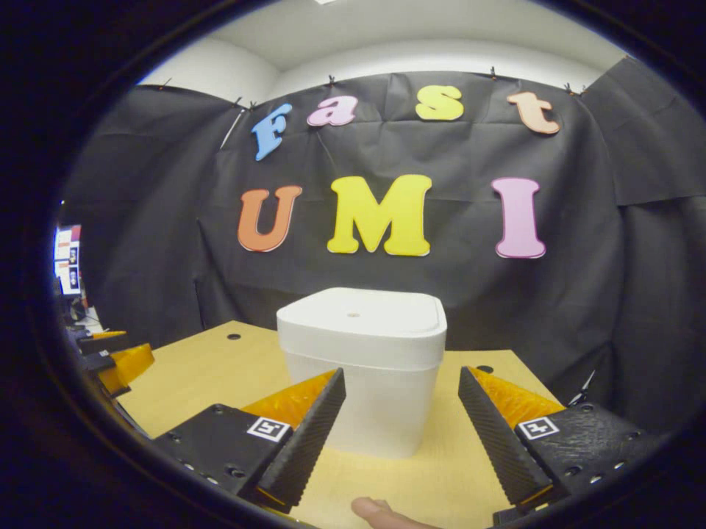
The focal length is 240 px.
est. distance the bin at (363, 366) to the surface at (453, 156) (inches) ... 31.1
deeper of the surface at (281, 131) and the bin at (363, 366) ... surface at (281, 131)
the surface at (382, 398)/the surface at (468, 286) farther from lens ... surface at (468, 286)
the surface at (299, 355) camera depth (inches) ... 9.6
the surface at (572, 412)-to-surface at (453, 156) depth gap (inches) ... 25.3
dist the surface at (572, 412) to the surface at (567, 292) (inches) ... 30.9
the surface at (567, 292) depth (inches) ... 21.0
